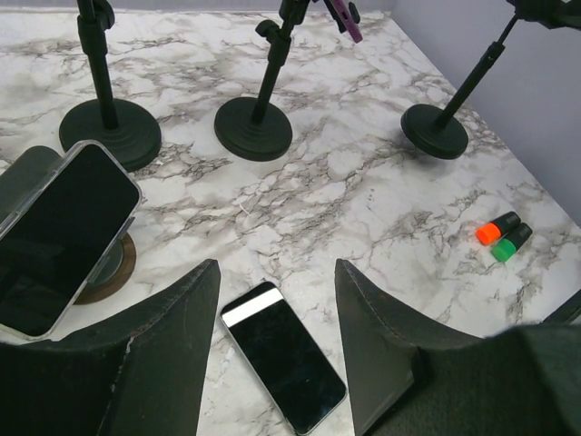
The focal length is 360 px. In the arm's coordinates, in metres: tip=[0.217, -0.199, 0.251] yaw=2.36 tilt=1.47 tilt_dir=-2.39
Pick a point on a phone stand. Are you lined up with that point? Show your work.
Phone stand: pixel (21, 181)
Going straight down, the gripper lands at: (210, 376)
Offset right in the image ≈ -0.159 m
Offset up in the image ≈ 0.097 m
Image right, in the arm's axes = (cos(yaw), sin(yaw)) = (cos(2.36), sin(2.36)) = (-0.710, 0.704)
Image up, in the arm's axes = (-sin(yaw), cos(yaw)) = (-0.704, -0.710)
Move = offset right · image right + offset up · image up = -0.159 · (-0.710, 0.704) + 0.097 · (-0.704, -0.710) = (0.045, -0.181) m
New position = tip + move = (0.217, -0.199) + (0.045, -0.181) = (0.262, -0.380) m
Length of the move = √(0.045² + (-0.181)²) = 0.187 m
Lined up (within 0.02 m)? 0.187 ≥ 0.02, so no
